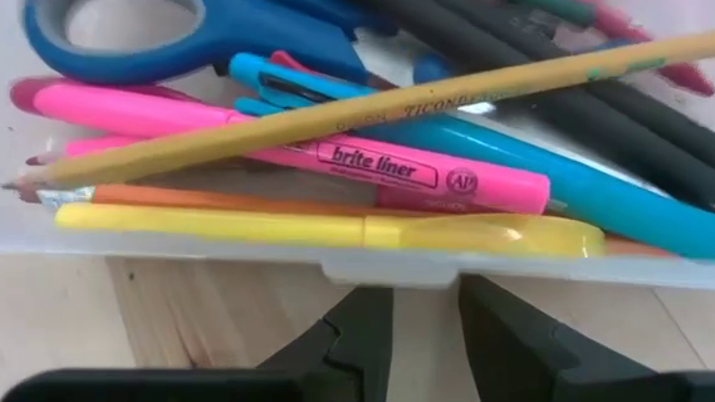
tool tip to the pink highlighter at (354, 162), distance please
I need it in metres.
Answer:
0.038 metres
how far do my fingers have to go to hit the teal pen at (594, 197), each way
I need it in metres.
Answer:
Right by 0.042 metres, up by 0.024 metres, forward by 0.003 metres
